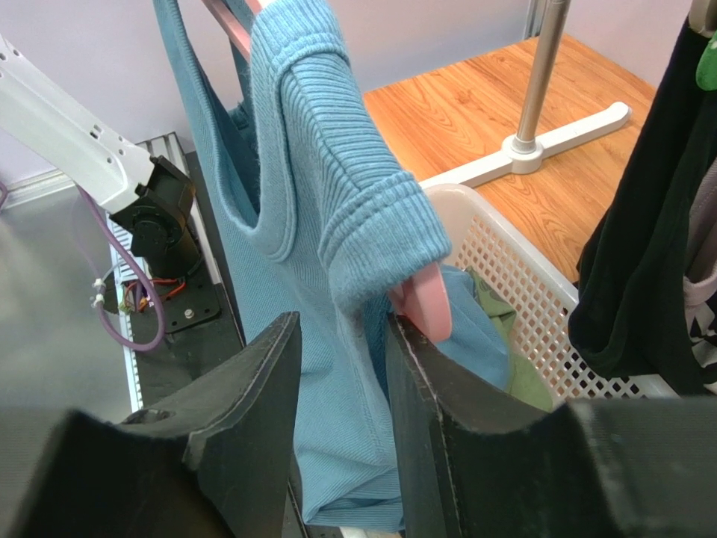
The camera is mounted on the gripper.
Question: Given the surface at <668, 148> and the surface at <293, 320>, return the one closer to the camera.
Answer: The surface at <293, 320>.

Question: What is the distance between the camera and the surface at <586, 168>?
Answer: 682 mm.

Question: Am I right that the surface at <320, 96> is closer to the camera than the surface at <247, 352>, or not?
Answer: No.

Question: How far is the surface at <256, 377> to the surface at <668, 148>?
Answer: 250 mm.

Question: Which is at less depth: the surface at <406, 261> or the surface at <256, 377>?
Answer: The surface at <256, 377>.

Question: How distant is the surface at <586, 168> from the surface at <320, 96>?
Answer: 651 mm.

